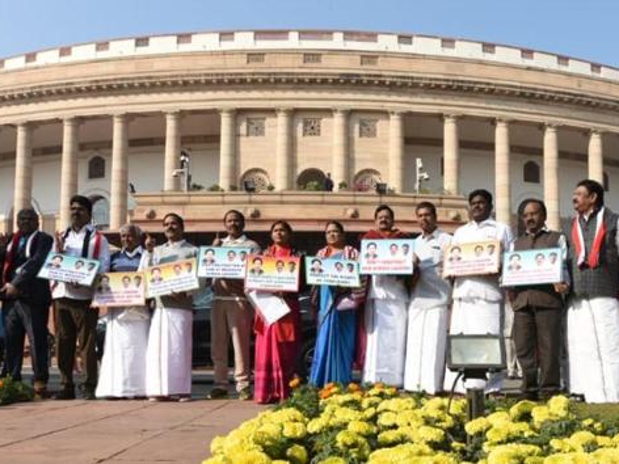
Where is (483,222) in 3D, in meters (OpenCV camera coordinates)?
(1.82, -0.10, 8.46)

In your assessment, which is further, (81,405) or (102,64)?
(102,64)

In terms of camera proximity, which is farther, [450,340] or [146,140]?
[146,140]

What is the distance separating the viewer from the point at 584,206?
785cm

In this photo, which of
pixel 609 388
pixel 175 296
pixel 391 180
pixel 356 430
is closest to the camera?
pixel 356 430

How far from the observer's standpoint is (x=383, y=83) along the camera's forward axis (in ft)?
135

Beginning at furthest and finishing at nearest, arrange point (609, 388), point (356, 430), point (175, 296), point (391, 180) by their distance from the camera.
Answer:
1. point (391, 180)
2. point (175, 296)
3. point (609, 388)
4. point (356, 430)

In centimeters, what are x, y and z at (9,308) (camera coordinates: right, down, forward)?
(-354, 91, 973)

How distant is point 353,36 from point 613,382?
3771 centimetres

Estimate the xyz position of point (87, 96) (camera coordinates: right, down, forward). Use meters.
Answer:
(-11.55, -7.06, 42.65)

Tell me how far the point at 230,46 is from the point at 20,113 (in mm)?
11829

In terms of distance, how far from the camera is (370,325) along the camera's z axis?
886cm

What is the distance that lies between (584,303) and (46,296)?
6058 mm

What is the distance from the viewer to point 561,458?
10.5 feet

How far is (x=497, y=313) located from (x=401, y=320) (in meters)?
1.05

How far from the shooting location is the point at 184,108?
136ft

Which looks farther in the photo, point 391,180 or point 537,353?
point 391,180

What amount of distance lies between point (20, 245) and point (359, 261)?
4.14m

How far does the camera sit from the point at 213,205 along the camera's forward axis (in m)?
28.9

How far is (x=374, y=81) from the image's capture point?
4093 cm

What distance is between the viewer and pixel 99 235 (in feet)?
32.0

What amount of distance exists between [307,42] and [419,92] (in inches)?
258

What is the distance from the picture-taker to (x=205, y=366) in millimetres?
14141
